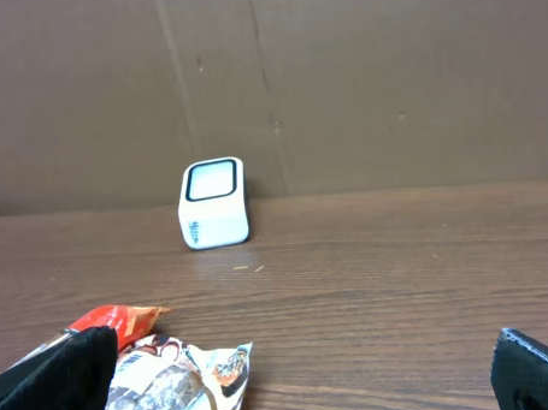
i need the depth for the surface at (101, 102)
67.8 cm
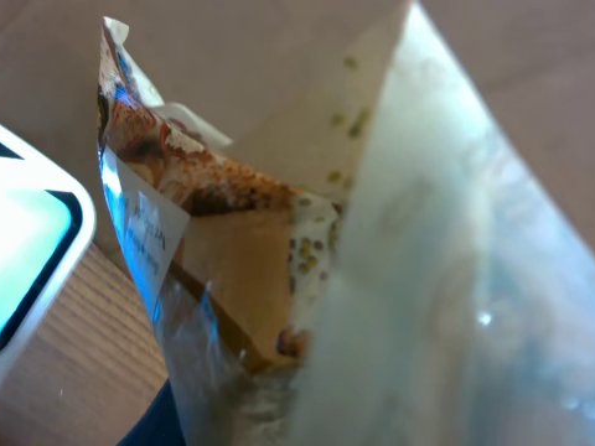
i need the depth for the surface at (72, 420)
23.2 cm
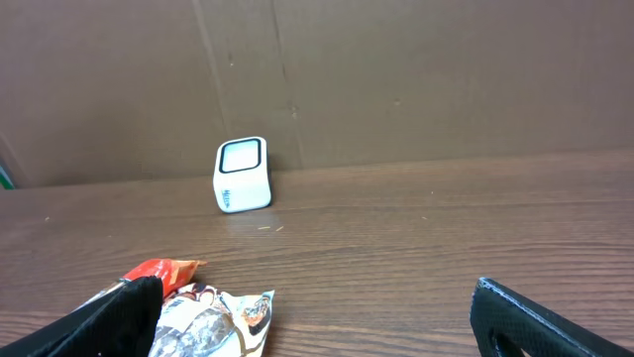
i need the depth for the surface at (587, 160)
52.1 cm
